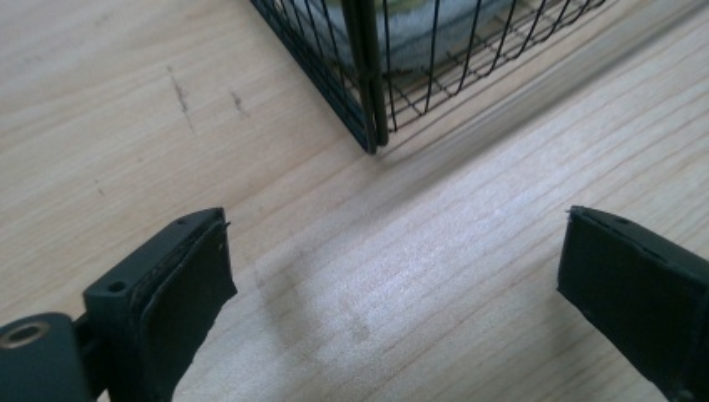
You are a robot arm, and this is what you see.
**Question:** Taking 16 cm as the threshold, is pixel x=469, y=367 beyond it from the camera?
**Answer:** No.

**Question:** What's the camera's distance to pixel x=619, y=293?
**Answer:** 7.3 cm.

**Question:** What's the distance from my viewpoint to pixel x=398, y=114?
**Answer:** 13.8 cm.

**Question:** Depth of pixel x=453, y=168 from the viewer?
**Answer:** 12.7 cm.

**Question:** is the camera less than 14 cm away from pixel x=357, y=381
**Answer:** Yes.

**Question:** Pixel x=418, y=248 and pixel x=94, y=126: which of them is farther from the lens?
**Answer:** Pixel x=94, y=126.

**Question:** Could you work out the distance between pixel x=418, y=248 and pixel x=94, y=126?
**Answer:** 14.9 cm.

